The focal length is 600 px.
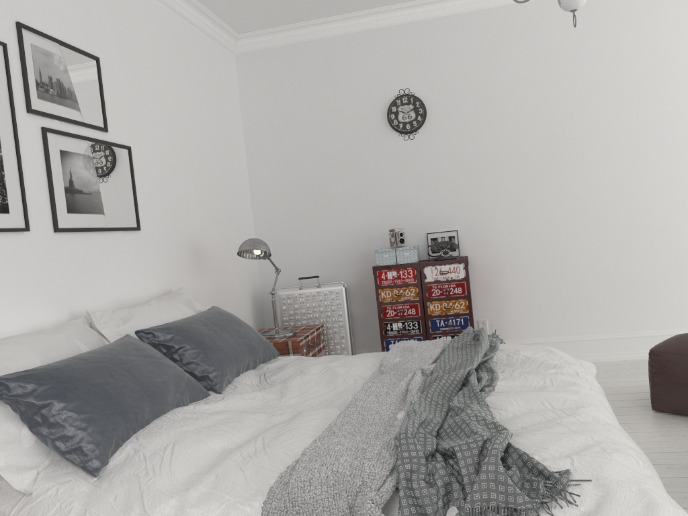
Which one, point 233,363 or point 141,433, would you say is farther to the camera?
point 233,363

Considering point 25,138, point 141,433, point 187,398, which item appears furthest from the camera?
point 25,138

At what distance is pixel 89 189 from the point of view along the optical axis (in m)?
3.03

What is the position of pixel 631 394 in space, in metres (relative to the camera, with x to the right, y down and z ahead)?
(1.83, 0.87, 3.80)

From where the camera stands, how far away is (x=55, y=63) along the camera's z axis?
2867 millimetres

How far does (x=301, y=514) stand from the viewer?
1.54 m

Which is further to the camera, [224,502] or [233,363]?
[233,363]

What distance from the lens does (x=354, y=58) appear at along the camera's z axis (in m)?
5.02

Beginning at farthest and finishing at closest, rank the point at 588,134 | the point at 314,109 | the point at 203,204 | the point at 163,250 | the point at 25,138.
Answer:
the point at 314,109, the point at 588,134, the point at 203,204, the point at 163,250, the point at 25,138

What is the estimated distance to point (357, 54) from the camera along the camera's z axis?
5007mm

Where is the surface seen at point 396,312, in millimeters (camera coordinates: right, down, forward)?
(417, 439, 4774)

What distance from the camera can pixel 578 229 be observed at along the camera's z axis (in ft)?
15.5

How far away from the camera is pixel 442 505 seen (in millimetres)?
1499

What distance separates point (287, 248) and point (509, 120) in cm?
213

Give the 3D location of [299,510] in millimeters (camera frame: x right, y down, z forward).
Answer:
(-114, 654, 1544)

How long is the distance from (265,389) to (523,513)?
1510 millimetres

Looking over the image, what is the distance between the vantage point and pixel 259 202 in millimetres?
5260

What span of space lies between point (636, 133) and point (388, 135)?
1.93m

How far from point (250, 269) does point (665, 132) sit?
3.47 meters

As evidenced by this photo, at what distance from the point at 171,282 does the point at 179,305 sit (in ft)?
1.81

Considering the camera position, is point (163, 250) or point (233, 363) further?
point (163, 250)

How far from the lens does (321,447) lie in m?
1.83

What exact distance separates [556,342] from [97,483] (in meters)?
3.87
